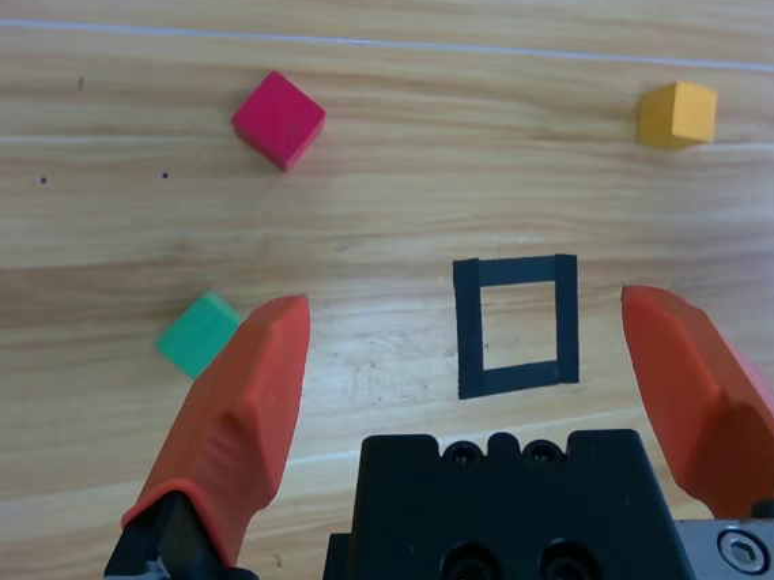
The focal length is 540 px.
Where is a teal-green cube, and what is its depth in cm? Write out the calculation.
Pixel: (197, 336)
Edge pixels: (173, 363), (226, 304)
Apparent size = √((226 − 173)² + (363 − 304)²) = 79 px
True size ≈ 4.4 cm
Depth = focal length × true size / apparent size = 540 × 4.4 / 79 = 30.1 cm
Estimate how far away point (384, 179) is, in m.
0.38
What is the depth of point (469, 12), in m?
0.39
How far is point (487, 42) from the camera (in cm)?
39.1
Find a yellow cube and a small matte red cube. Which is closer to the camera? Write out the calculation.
Yellow cube: at (678, 112), depth ≈ 39.5 cm
Small matte red cube: at (279, 120), depth ≈ 31.5 cm
Compare the depths: 31.5 < 39.5
Closer: small matte red cube
